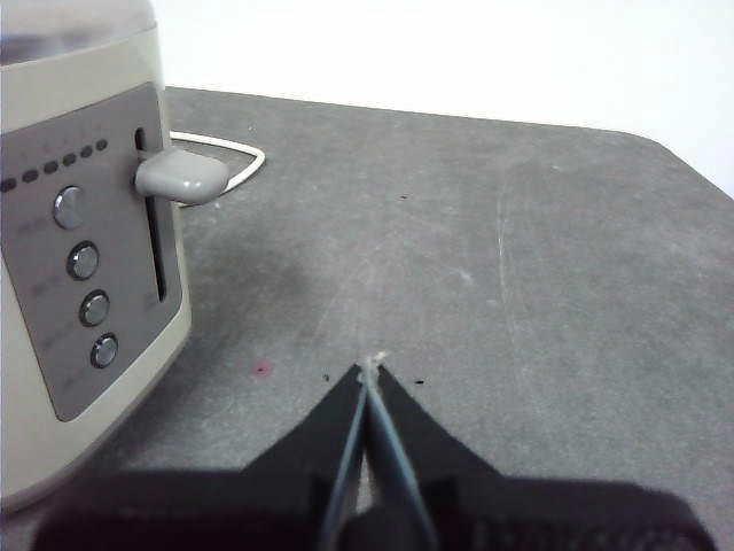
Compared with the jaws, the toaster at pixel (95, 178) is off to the left.
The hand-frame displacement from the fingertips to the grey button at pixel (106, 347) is 4.1 inches left, 1.1 inches down and 2.5 inches forward.
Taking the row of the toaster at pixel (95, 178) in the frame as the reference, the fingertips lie below it.
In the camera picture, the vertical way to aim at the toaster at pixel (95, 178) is up.
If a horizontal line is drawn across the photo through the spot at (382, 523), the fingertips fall above it.
